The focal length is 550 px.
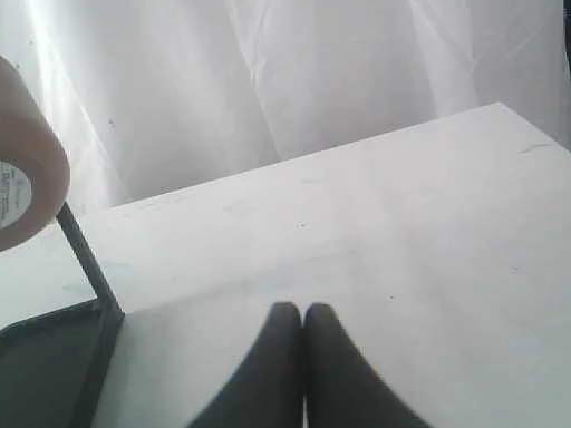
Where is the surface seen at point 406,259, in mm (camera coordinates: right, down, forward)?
(104, 39, 474)

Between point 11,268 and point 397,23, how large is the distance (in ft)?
1.878

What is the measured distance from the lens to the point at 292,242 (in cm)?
55.3

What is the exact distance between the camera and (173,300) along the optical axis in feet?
1.698

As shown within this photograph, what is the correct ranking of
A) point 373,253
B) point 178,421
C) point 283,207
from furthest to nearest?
point 283,207, point 373,253, point 178,421

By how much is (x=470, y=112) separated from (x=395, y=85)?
110 millimetres

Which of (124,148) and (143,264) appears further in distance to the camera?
(124,148)

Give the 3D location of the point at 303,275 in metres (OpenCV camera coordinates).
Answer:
(0.017, 0.056, 0.494)

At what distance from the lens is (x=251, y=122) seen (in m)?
0.768

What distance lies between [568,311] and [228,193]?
444 mm

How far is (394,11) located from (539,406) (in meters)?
0.535

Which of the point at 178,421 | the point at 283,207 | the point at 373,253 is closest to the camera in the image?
the point at 178,421

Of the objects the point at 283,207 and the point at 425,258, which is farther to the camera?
the point at 283,207

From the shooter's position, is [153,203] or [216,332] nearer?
[216,332]

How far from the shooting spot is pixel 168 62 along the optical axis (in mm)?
725

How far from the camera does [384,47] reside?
72.2 centimetres

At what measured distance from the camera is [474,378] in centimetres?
34.2

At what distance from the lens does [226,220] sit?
644mm

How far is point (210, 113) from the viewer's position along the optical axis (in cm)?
76.1

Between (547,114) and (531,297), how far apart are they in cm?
46.5

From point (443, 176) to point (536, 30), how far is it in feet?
0.924

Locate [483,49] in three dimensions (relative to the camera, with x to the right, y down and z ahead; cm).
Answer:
(26.3, -21.9, 72.6)

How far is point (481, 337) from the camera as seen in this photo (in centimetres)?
37.1
